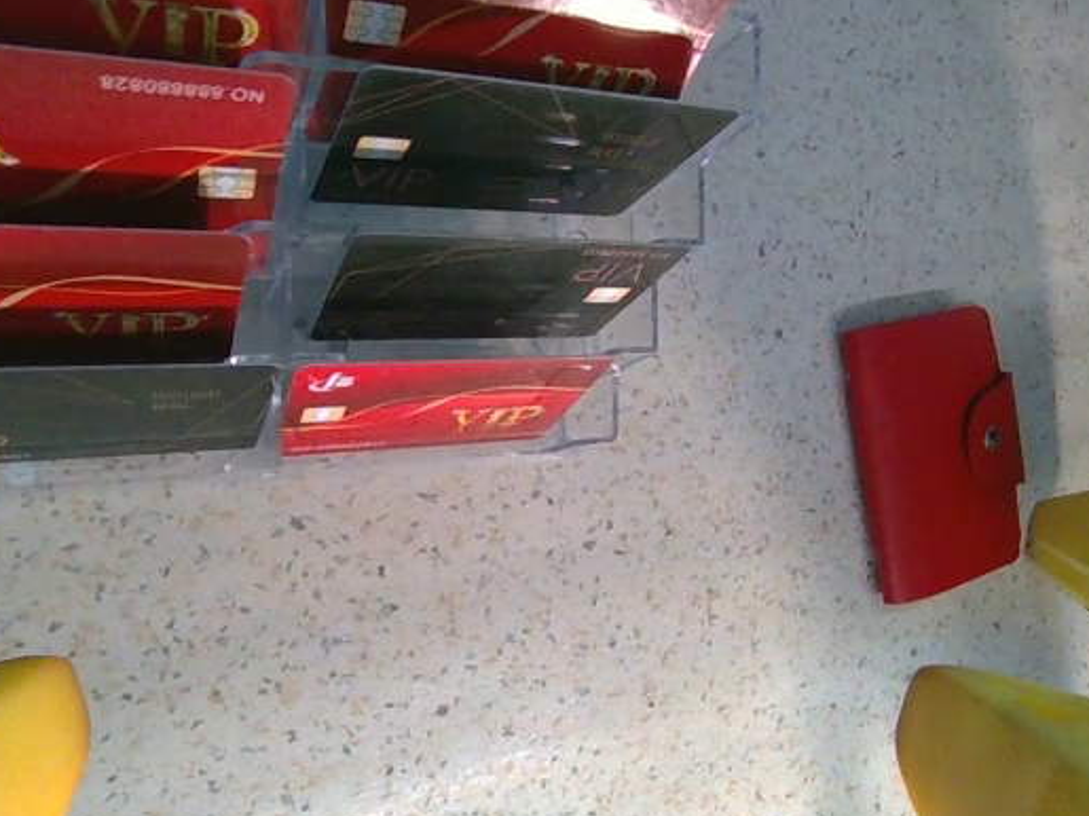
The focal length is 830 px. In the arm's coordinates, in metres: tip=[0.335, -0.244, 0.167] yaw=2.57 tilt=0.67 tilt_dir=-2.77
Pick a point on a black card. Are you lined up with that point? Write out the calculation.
Black card: pixel (423, 140)
Spot straight below the gripper: (260, 553)
Offset right in the image: about 0.019 m
Offset up in the image: about 0.094 m
Image right, in the arm's axes = (cos(yaw), sin(yaw)) = (cos(2.57), sin(2.57)) = (-0.841, 0.541)
Image up, in the arm's axes = (-sin(yaw), cos(yaw)) = (-0.541, -0.841)
Move = offset right * image right + offset up * image up = 0.019 * (-0.841, 0.541) + 0.094 * (-0.541, -0.841) = (-0.067, -0.069) m
Goal = tip + move = (0.335, -0.244) + (-0.067, -0.069) = (0.268, -0.313) m
Distance to move = sqrt((-0.067)^2 + (-0.069)^2) = 0.096 m
Lined up (within 0.02 m)? 0.096 >= 0.02, so no
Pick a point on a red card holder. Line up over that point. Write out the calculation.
Red card holder: pixel (931, 394)
Spot straight below the gripper: (260, 553)
Offset right in the image: about 0.254 m
Offset up in the image: about 0.051 m
Image right, in the arm's axes = (cos(yaw), sin(yaw)) = (cos(2.57), sin(2.57)) = (-0.841, 0.541)
Image up, in the arm's axes = (-sin(yaw), cos(yaw)) = (-0.541, -0.841)
Move = offset right * image right + offset up * image up = 0.254 * (-0.841, 0.541) + 0.051 * (-0.541, -0.841) = (-0.241, 0.095) m
Goal = tip + move = (0.335, -0.244) + (-0.241, 0.095) = (0.094, -0.149) m
Distance to move = sqrt((-0.241)^2 + 0.095^2) = 0.259 m
Lined up to begin with (within 0.02 m)? 0.259 >= 0.02, so no
